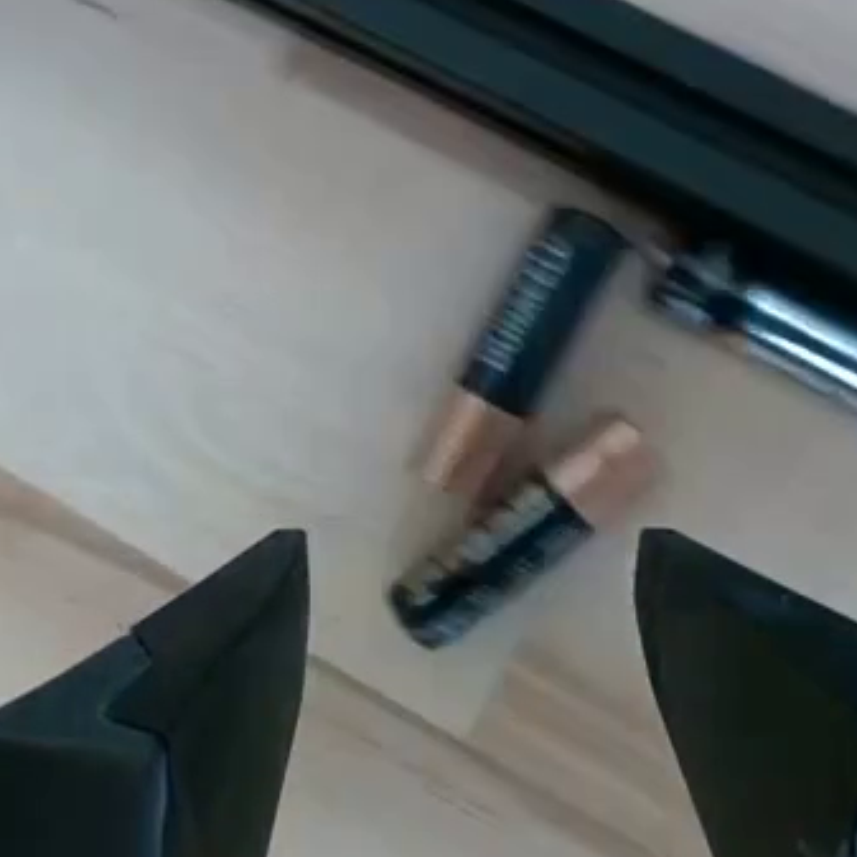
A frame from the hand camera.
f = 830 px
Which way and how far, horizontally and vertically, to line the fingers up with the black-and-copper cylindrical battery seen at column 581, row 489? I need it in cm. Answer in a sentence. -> Move 1.9 cm to the right and 0.1 cm up.
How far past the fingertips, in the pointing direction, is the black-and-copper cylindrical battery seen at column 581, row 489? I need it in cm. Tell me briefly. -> About 2.3 cm along the axis.
